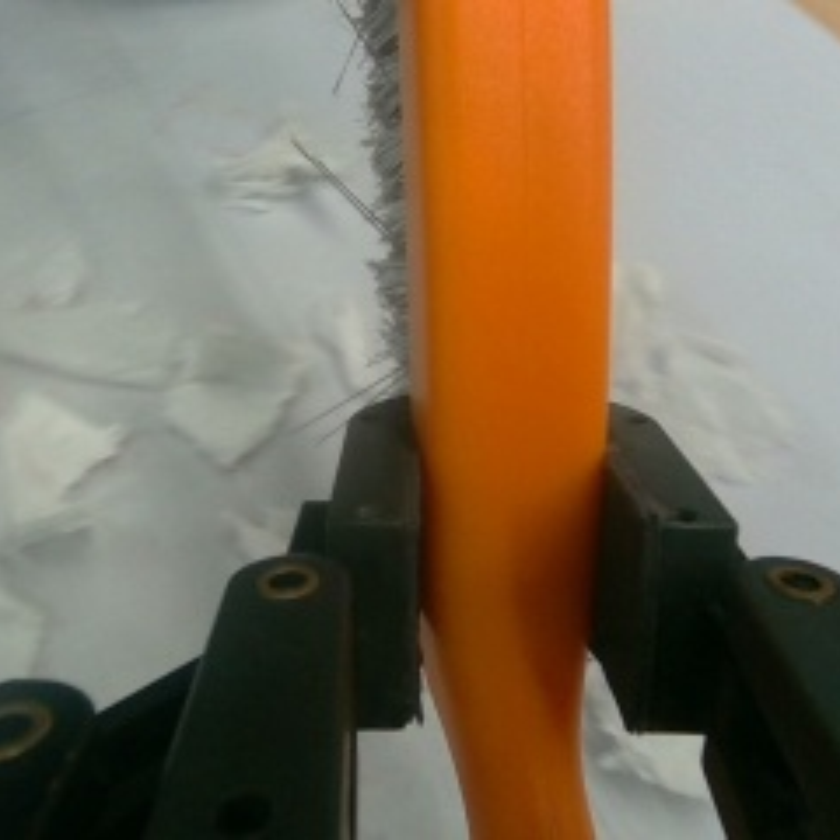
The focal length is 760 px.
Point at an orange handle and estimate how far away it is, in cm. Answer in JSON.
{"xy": [505, 61], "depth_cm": 7.9}
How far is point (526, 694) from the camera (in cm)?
9.3
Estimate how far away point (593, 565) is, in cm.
9.1
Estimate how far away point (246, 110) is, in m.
0.30
